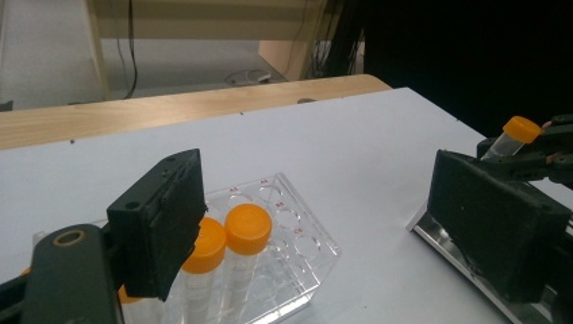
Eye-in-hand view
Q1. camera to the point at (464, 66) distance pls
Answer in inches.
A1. 42.2 in

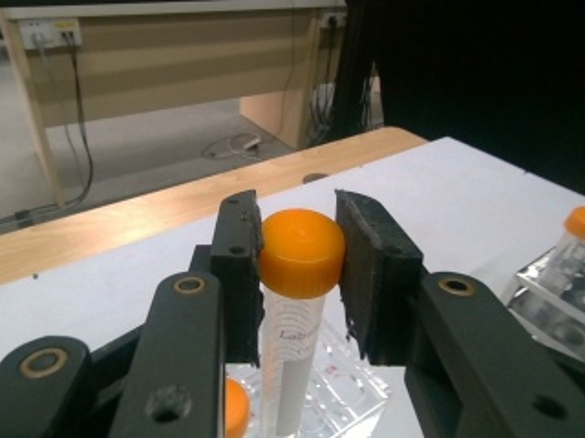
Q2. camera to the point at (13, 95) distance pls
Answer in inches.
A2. 96.3 in

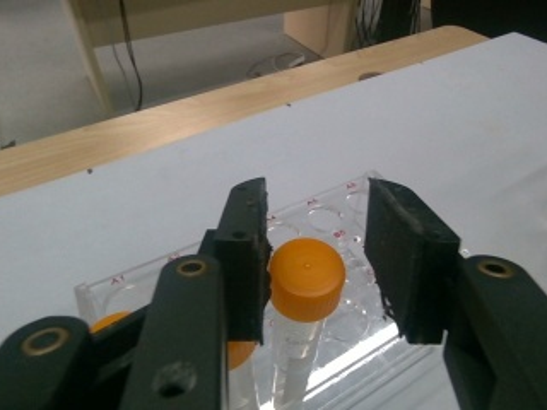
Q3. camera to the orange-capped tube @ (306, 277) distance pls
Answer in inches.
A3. 3.5 in

